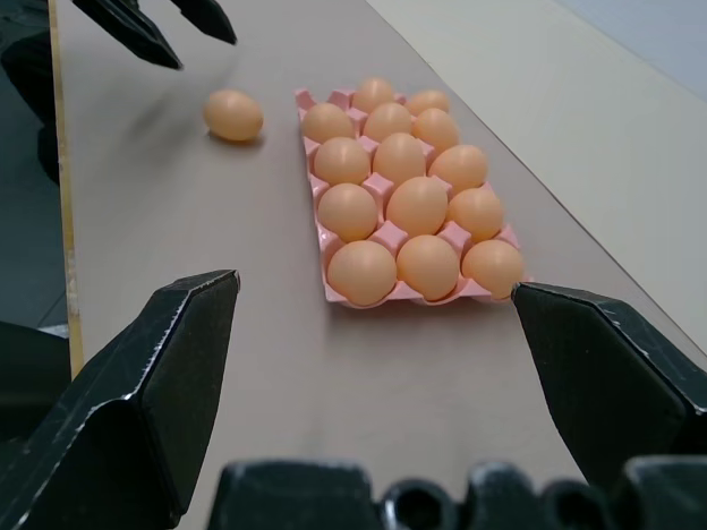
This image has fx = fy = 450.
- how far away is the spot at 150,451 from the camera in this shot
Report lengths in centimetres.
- Roughly 6.0 cm.
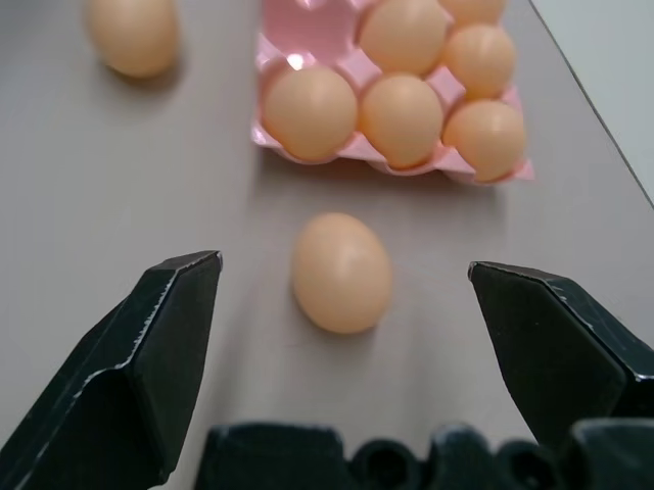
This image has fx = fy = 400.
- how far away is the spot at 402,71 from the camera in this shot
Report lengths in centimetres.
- Roughly 19.6 cm.
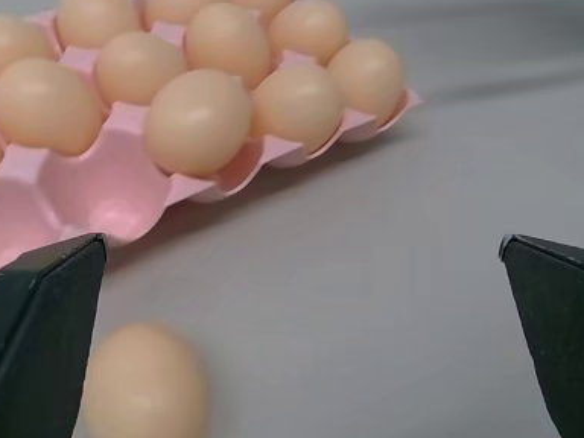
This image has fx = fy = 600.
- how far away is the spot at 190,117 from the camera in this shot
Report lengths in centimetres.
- Roughly 22.7 cm.
